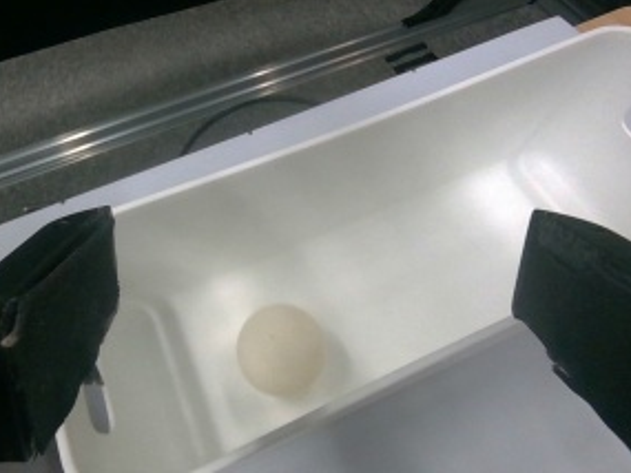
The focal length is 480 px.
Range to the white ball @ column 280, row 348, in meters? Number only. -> 0.22
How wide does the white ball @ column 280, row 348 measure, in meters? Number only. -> 0.04
